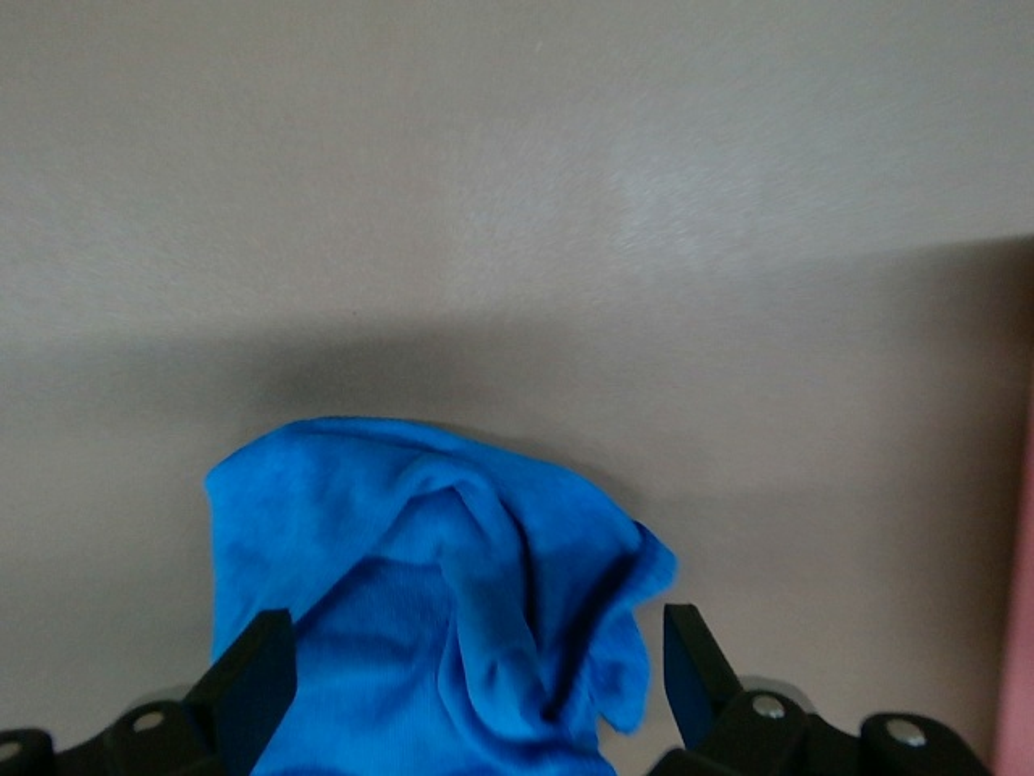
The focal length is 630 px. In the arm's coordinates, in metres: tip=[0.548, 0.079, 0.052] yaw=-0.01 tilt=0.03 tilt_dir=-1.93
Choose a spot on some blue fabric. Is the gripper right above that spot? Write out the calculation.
Blue fabric: pixel (461, 581)
Going straight down, the gripper lands at: (483, 589)
Error right in the image ≈ -0.007 m
Error up in the image ≈ 0.002 m
Image right, in the arm's axes = (cos(yaw), sin(yaw)) = (cos(-0.01), sin(-0.01)) = (1.000, -0.010)
Image up, in the arm's axes = (-sin(yaw), cos(yaw)) = (0.010, 1.000)
Move = error right * image right + error up * image up = -0.007 * (1.000, -0.010) + 0.002 * (0.010, 1.000) = (-0.007, 0.002) m
Goal = tip + move = (0.548, 0.079) + (-0.007, 0.002) = (0.541, 0.081) m
Distance to move = sqrt((-0.007)^2 + 0.002^2) = 0.007 m
Lined up (within 0.02 m)? 0.007 < 0.02, so yes
